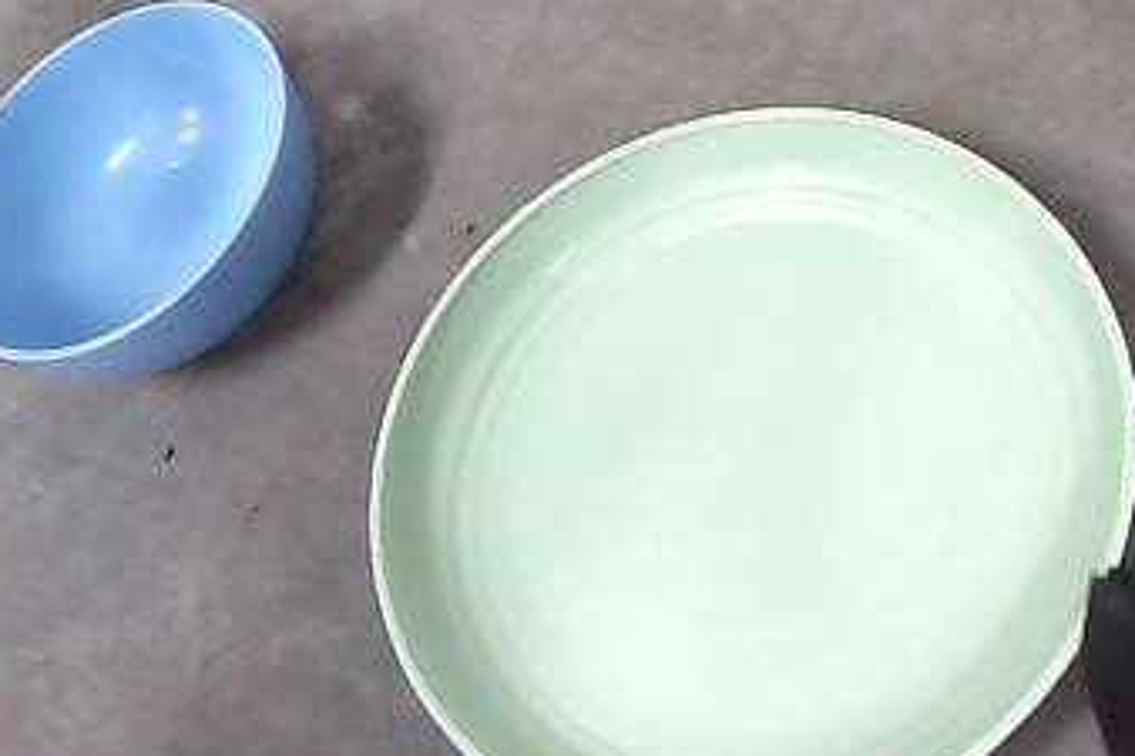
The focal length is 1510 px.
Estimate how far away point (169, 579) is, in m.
0.462
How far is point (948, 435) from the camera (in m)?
0.380
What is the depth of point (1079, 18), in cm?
43.1
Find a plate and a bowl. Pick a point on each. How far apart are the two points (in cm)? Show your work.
Plate: pixel (757, 448), depth ≈ 40.1 cm
Bowl: pixel (132, 196), depth ≈ 54.0 cm
Difference in the image plane ≈ 21.4 cm
Depth difference = 54.0 - 40.1 = 13.9 cm
Distance = √(difference in the image plane² + depth difference²) = √(21.4² + 13.9²) = 25.5 cm
